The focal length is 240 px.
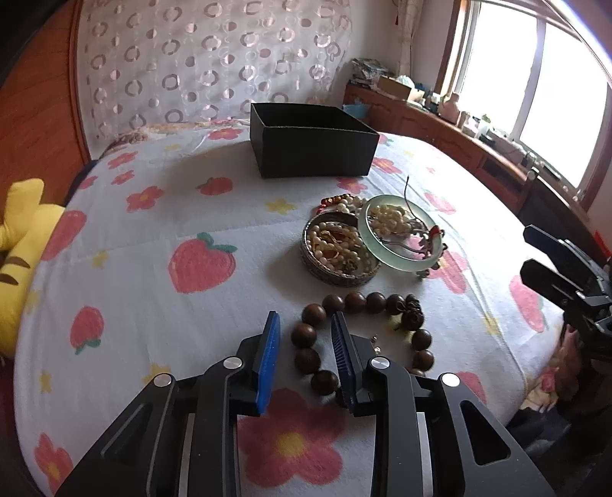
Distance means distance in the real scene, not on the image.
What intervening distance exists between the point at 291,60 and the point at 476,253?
6.942ft

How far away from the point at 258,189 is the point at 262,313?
13.2cm

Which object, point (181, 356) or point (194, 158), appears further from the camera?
point (194, 158)

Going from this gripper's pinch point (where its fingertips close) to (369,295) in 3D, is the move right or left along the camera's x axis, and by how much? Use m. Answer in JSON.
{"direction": "right", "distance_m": 0.040}

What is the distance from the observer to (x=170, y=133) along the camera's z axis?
3.066 ft

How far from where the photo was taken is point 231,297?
137mm

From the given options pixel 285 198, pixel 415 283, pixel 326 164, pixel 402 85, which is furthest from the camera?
pixel 402 85

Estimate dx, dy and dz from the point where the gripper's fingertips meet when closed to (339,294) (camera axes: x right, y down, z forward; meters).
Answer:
(0.022, -0.013, 0.019)

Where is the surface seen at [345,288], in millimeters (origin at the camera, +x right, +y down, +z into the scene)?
(26, 19, 153)

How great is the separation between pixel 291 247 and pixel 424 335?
108 millimetres

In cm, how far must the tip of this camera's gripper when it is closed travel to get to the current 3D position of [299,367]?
2.8

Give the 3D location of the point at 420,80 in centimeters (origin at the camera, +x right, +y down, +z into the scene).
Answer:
(102.3, -160.0, 143.8)

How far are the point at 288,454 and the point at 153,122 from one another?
7.192ft

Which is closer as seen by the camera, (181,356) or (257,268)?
(181,356)

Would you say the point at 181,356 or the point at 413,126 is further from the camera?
the point at 413,126

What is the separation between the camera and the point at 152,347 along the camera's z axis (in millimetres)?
106

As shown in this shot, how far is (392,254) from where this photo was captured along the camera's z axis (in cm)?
14.9

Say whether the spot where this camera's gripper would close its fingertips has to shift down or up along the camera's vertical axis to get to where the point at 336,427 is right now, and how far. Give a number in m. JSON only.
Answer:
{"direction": "down", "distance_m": 0.048}

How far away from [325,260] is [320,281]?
0.015 m

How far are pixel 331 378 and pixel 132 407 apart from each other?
8.7 cm

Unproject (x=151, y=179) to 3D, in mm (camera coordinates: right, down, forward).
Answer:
(-174, -92, 214)

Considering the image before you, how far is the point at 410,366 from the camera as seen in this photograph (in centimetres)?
12.0

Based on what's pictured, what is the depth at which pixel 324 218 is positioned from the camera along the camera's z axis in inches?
7.00

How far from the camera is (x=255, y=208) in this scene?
19.6cm

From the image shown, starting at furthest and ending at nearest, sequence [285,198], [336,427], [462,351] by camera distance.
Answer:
[285,198] > [462,351] > [336,427]

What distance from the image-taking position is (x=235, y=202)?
0.198 meters

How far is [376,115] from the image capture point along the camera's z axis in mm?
1611
